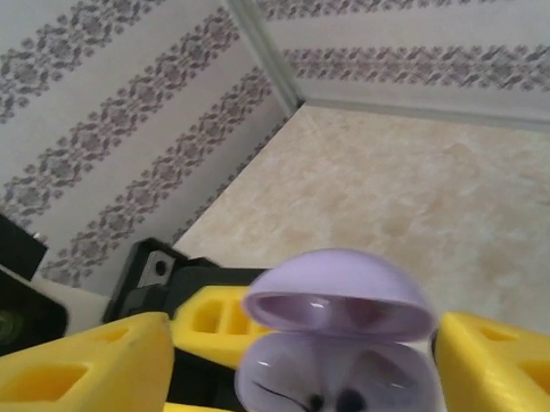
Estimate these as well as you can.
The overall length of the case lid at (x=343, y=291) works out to 4.2 cm.
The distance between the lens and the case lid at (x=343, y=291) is 10.1 cm.
